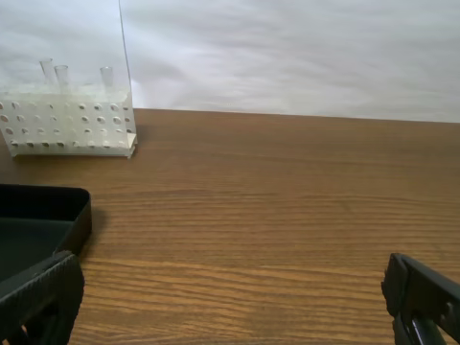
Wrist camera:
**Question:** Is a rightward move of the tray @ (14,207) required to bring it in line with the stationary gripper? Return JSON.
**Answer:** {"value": true}

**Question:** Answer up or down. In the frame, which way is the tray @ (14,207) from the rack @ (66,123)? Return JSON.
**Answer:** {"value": "down"}

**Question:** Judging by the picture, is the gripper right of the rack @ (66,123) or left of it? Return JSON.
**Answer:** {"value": "right"}

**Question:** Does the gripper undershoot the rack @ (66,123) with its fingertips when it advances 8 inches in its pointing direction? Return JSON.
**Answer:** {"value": true}

